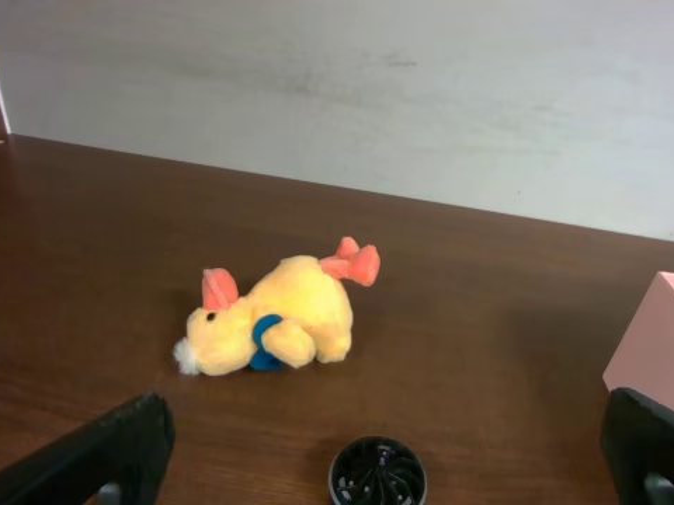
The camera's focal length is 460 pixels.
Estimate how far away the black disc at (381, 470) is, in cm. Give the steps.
Real size ≈ 5.0 cm
Edge pixels: (330, 470), (423, 470)
Apparent size = 423 - 330 = 93 px
Depth = focal length × real size / apparent size = 460 × 5.0 / 93 = 24.7 cm
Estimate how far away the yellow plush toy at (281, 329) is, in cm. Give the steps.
Real size ≈ 6.6 cm
Edge pixels: (269, 274), (290, 366)
Apparent size = √((290 - 269)² + (366 - 274)²) = 94 px
Depth = focal length × real size / apparent size = 460 × 6.6 / 94 = 32.3 cm
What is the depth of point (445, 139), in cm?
57.5
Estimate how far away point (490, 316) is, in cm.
41.5
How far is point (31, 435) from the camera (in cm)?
25.4
